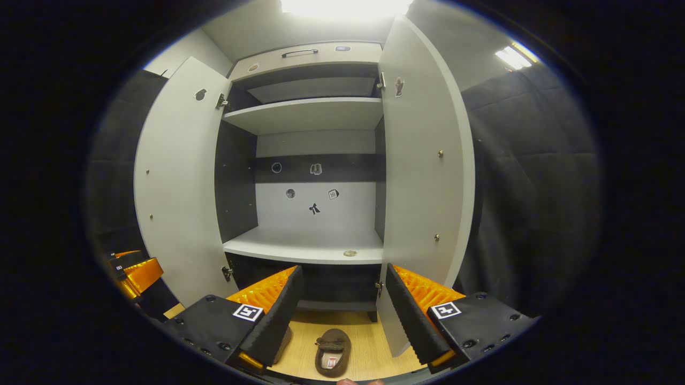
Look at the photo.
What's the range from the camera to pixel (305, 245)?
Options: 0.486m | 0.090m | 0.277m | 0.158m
0.486m

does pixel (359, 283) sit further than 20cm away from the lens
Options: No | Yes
Yes

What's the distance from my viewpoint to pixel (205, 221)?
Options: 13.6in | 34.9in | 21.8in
13.6in

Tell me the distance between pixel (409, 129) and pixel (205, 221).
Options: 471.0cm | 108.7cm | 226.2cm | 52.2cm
52.2cm

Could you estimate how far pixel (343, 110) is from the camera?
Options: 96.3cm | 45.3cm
45.3cm

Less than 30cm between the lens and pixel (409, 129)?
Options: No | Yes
Yes

